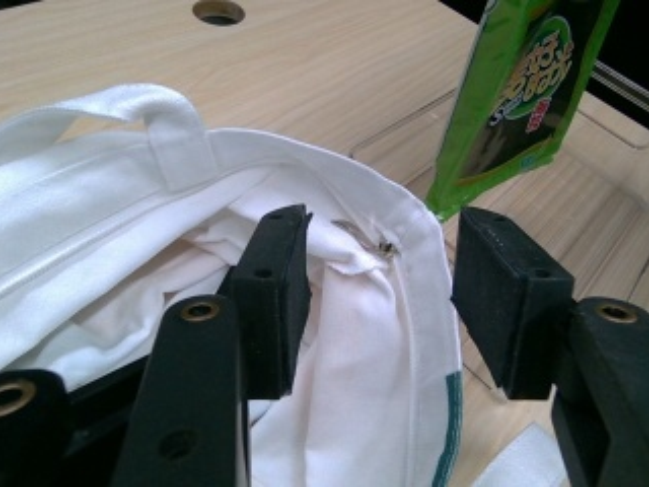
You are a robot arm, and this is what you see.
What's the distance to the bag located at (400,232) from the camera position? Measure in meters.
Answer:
Approximately 0.203 metres.
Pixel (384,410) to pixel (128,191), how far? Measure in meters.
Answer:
Approximately 0.150 metres.
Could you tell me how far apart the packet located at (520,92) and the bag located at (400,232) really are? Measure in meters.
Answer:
Approximately 0.093 metres.
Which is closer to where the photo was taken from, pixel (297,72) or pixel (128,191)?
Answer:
Pixel (128,191).
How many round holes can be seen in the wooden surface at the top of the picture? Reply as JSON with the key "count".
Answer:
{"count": 1}
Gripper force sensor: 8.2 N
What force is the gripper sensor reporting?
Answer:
The gripper force sensor reads 8.2 N.
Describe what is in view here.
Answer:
An open white fabric bag with a handle and a bit of dark green trim lies on a light wood-look surface, with its rim between two black gripper fingers. A green packet with printed lettering stands behind it to the right. A piece of something white is partly visible near the bottom right.
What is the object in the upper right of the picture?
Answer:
A green packet with printed lettering
